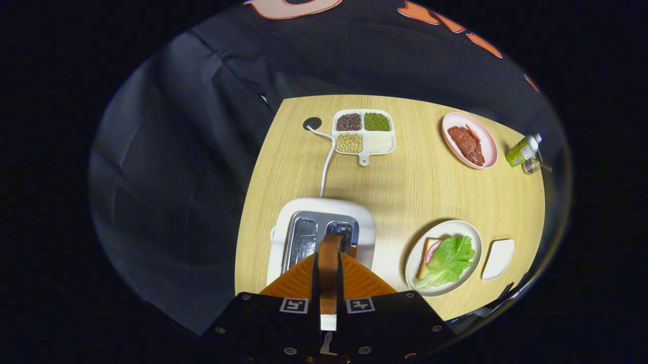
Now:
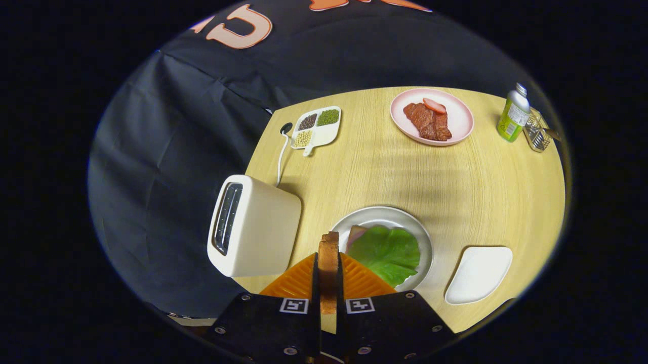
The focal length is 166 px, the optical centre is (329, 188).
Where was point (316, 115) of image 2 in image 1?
[358, 116]
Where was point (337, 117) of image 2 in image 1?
[389, 124]
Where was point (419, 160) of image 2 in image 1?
[465, 179]
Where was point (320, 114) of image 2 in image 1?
[364, 115]
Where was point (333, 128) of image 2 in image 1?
[388, 137]
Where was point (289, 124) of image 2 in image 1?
[316, 119]
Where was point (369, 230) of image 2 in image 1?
[445, 240]
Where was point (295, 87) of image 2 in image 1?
[307, 76]
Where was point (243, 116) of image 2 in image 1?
[235, 101]
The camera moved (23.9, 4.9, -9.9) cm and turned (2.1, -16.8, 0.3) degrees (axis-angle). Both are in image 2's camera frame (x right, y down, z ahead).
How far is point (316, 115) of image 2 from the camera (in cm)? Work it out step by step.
Same point in image 1: (358, 116)
Lens distortion: too large to triangulate
Depth by eye ≈ 48.2 cm
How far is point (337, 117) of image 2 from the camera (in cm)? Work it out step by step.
Same point in image 1: (389, 124)
Lens distortion: too large to triangulate
Depth by eye ≈ 43.5 cm
